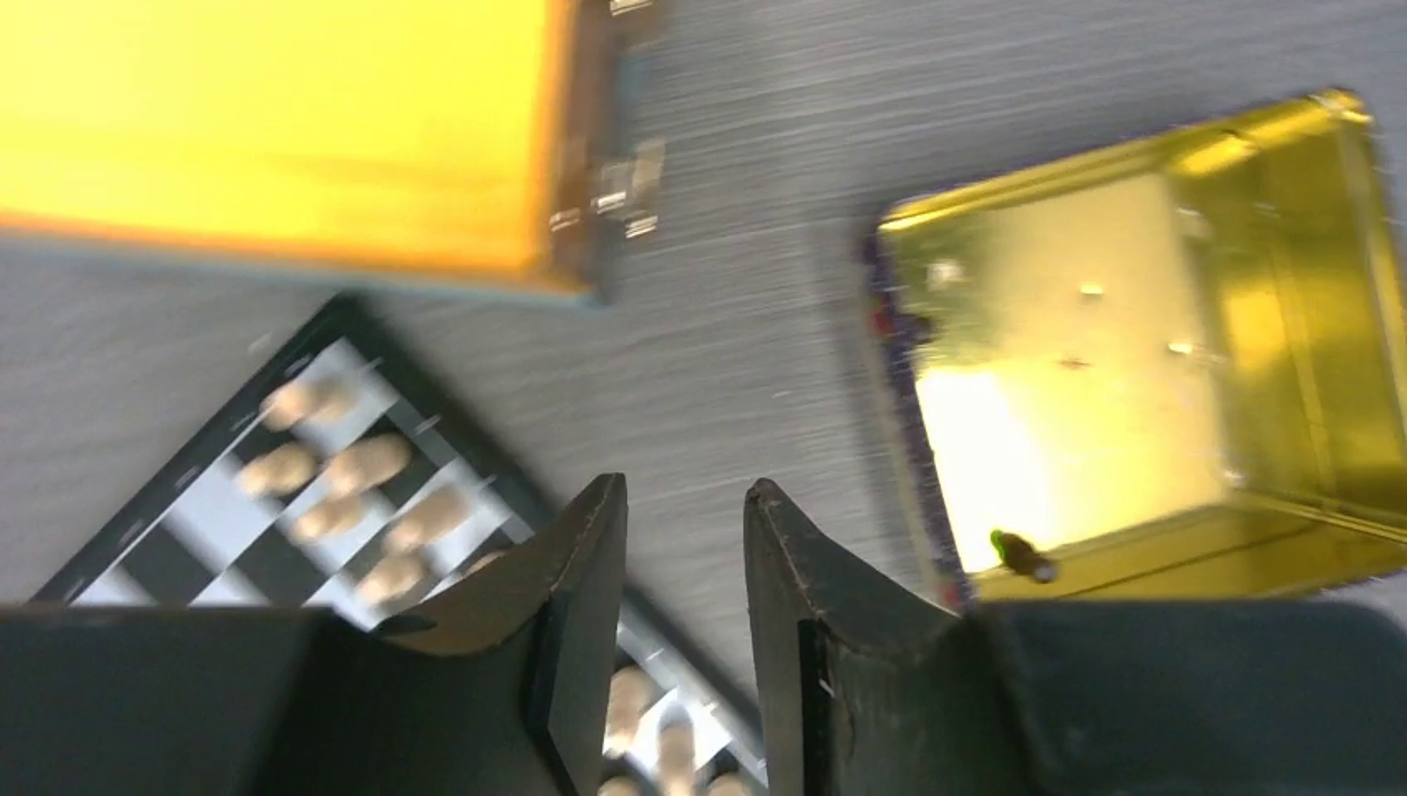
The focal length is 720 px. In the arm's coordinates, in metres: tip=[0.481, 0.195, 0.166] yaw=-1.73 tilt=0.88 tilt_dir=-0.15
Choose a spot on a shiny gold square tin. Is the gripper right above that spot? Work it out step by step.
Shiny gold square tin: pixel (1140, 299)
Going straight down, the gripper lands at: (688, 451)
Gap right in the image ≈ 0.184 m
Gap up in the image ≈ 0.062 m
Image right, in the arm's axes = (cos(yaw), sin(yaw)) = (cos(-1.73), sin(-1.73)) = (-0.159, -0.987)
Image up, in the arm's axes = (-sin(yaw), cos(yaw)) = (0.987, -0.159)
Move = gap right · image right + gap up · image up = 0.184 · (-0.159, -0.987) + 0.062 · (0.987, -0.159) = (0.032, -0.191) m
Goal = tip + move = (0.481, 0.195) + (0.032, -0.191) = (0.513, 0.004) m
Distance to move = √(0.032² + (-0.191)²) = 0.194 m
Lined up (within 0.02 m)? 0.194 ≥ 0.02, so no
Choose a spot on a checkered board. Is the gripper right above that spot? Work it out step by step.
Checkered board: pixel (198, 548)
Going straight down, the gripper lands at: (688, 451)
Gap right in the image ≈ -0.192 m
Gap up in the image ≈ -0.038 m
Image right, in the arm's axes = (cos(yaw), sin(yaw)) = (cos(-1.73), sin(-1.73)) = (-0.159, -0.987)
Image up, in the arm's axes = (-sin(yaw), cos(yaw)) = (0.987, -0.159)
Move = gap right · image right + gap up · image up = -0.192 · (-0.159, -0.987) + (-0.038) · (0.987, -0.159) = (-0.007, 0.196) m
Goal = tip + move = (0.481, 0.195) + (-0.007, 0.196) = (0.474, 0.391) m
Distance to move = √((-0.007)² + 0.196²) = 0.196 m
Lined up (within 0.02 m)? 0.196 ≥ 0.02, so no
